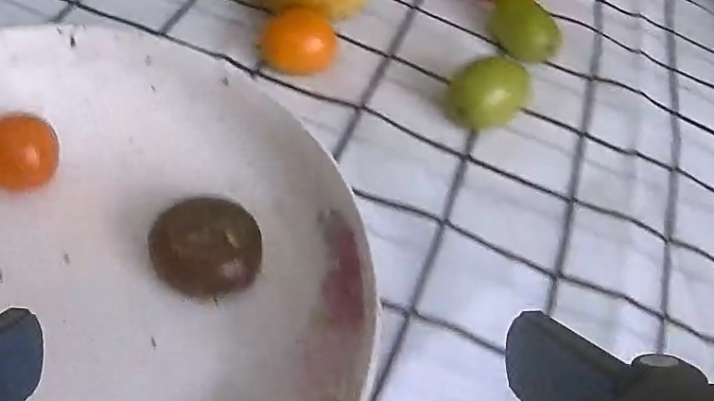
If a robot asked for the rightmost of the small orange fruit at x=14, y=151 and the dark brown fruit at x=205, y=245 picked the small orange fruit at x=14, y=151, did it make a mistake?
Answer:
yes
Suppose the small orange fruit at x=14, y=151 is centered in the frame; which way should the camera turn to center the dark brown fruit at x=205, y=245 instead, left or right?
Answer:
right
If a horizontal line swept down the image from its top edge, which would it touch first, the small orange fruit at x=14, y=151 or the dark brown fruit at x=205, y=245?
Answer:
the small orange fruit
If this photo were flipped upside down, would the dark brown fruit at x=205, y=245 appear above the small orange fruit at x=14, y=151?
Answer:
yes
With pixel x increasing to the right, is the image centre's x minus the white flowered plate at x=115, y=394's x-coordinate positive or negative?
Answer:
positive
